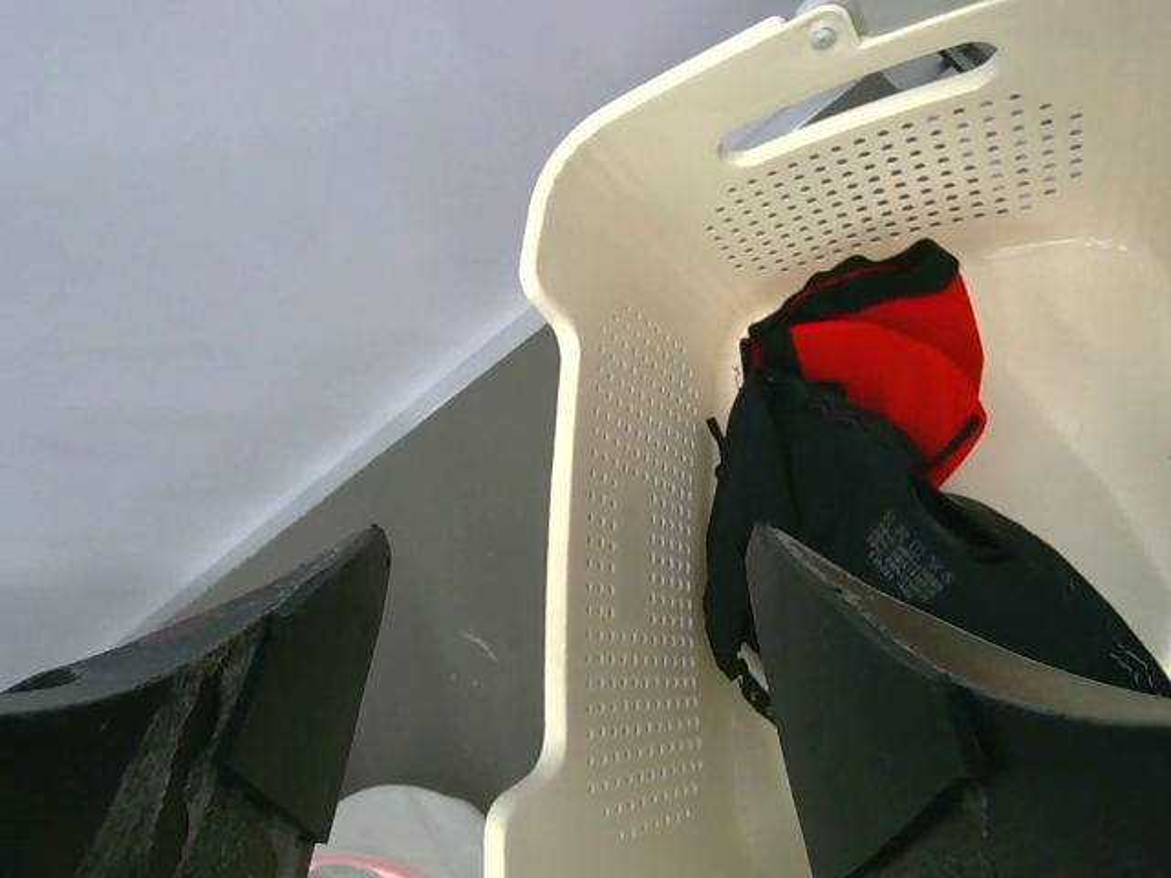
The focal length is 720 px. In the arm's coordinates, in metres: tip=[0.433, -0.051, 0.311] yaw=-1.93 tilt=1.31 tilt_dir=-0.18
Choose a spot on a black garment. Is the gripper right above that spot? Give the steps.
Black garment: pixel (859, 513)
Going straight down, the gripper lands at: (878, 656)
Error right in the picture ≈ 0.010 m (as if seen from straight overhead; perspective puts the point's pixel left of the landing spot)
Error up in the picture ≈ 0.065 m
Picture right, in the arm's axes = (cos(yaw), sin(yaw)) = (cos(-1.93), sin(-1.93)) = (-0.352, -0.936)
Picture up, in the arm's axes = (-sin(yaw), cos(yaw)) = (0.936, -0.352)
Move = error right × picture right + error up × picture up = 0.010 × (-0.352, -0.936) + 0.065 × (0.936, -0.352) = (0.057, -0.032) m
Target = tip + move = (0.433, -0.051) + (0.057, -0.032) = (0.490, -0.083) m
Length of the move = √(0.057² + (-0.032)²) = 0.065 m
Lined up (within 0.02 m)? 0.065 ≥ 0.02, so no
